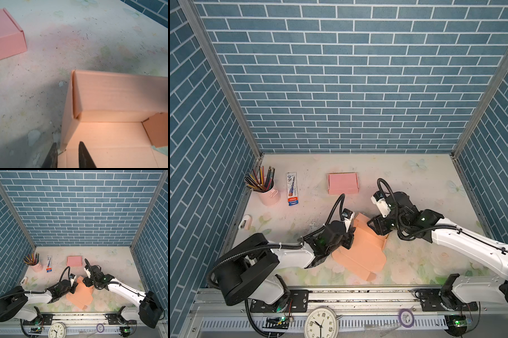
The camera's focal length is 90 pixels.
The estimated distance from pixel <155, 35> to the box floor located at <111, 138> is 17 inches.
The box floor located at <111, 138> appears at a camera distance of 6 inches.
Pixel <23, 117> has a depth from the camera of 5 inches.
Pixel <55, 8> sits 14 inches from the camera.
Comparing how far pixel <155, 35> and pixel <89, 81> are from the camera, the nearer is pixel <89, 81>.
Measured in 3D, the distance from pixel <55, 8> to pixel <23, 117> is 15 inches.
